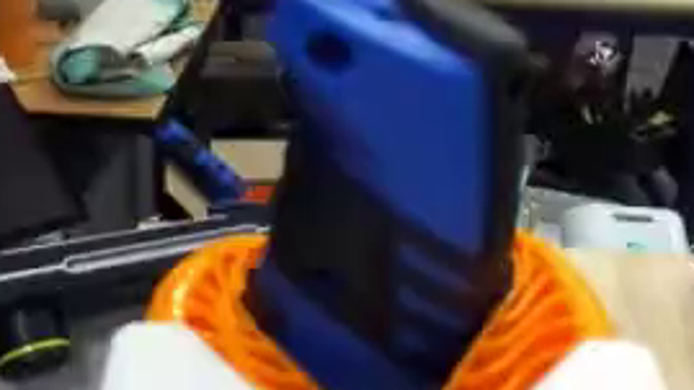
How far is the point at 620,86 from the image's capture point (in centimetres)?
287.2

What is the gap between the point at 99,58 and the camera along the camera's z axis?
1.530 meters

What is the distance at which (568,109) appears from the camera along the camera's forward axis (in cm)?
269.5

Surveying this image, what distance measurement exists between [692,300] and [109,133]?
982mm

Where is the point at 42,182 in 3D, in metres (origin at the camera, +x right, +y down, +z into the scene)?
(-0.305, -0.013, 0.955)

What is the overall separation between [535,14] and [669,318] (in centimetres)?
151.6

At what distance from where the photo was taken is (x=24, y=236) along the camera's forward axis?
873 mm

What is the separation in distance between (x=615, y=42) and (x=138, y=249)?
302.8 centimetres

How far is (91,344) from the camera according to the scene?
0.922 ft

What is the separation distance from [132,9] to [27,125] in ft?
2.017

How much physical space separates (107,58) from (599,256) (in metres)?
0.942

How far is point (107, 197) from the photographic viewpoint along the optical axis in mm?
1587

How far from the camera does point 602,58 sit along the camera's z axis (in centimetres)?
295.4

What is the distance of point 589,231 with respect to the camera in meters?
1.091

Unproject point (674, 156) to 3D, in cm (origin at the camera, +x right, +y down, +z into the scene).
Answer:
(89.2, -10.6, 254.6)

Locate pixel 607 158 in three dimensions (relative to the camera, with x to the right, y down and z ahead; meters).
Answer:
(0.726, -0.101, 2.612)

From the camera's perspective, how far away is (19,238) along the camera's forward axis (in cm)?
86.9
